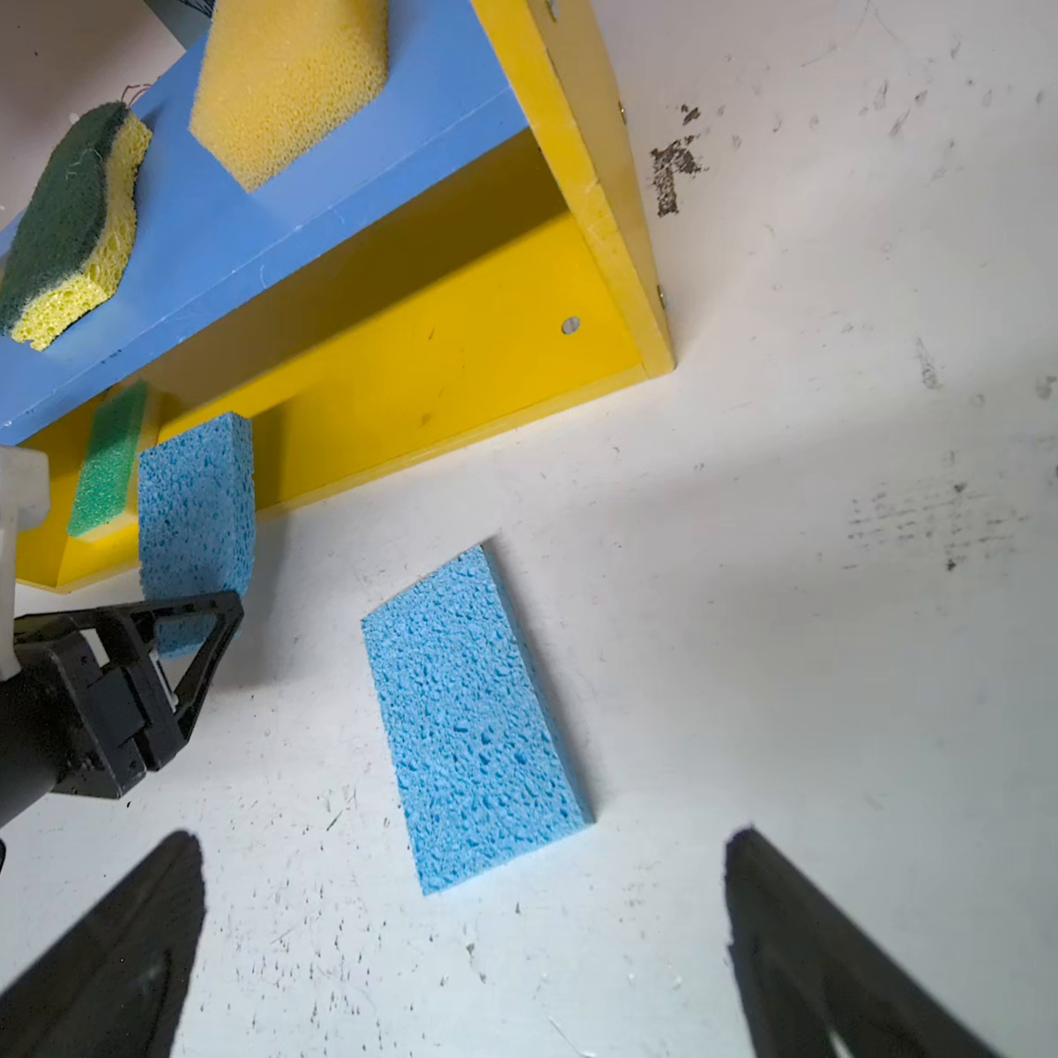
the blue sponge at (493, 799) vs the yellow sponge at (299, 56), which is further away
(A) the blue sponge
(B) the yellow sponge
(A)
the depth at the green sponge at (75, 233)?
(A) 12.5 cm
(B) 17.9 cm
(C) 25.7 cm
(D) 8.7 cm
(C)
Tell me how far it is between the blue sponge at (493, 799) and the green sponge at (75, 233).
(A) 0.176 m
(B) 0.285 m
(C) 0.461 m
(B)
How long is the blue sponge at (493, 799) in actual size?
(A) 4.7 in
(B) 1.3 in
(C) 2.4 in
(A)
